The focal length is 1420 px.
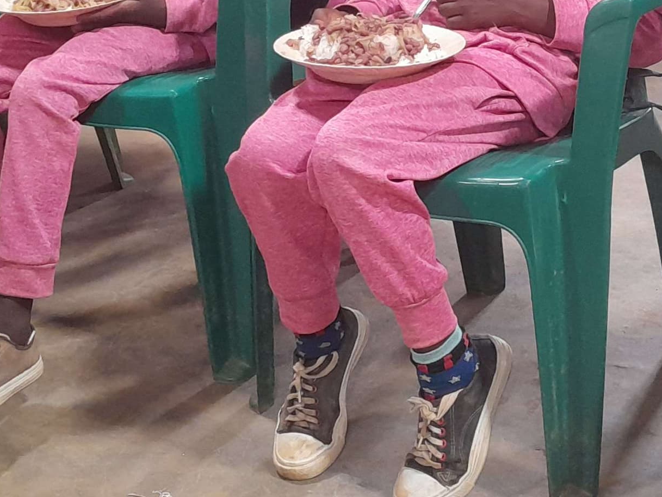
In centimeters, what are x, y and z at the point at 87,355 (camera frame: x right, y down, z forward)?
(-42, 18, 255)

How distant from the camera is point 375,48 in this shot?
1980mm

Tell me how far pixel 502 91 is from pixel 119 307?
40.0 inches

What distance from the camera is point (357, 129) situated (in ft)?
6.28

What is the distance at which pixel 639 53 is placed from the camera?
6.75 feet

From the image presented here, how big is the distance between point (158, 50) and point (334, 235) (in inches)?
19.8

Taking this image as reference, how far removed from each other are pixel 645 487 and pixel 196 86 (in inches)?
36.5

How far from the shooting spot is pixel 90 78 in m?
2.27

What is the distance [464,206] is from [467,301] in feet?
2.37

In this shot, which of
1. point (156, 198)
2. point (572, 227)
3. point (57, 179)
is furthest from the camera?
point (156, 198)

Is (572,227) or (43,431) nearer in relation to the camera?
(572,227)

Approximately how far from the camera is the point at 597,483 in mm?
2018

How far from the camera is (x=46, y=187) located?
227cm

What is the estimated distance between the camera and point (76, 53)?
2290 mm

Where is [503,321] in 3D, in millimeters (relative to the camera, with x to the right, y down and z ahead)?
(312, 131, 2554)

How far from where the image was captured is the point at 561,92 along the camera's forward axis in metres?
2.04

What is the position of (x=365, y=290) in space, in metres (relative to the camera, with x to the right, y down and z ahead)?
(0.07, 0.08, 2.71)

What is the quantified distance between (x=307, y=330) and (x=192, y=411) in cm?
32

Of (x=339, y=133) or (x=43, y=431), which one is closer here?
(x=339, y=133)

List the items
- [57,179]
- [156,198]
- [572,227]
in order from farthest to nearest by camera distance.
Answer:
[156,198]
[57,179]
[572,227]

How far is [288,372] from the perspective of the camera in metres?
2.46

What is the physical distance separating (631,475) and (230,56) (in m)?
0.87
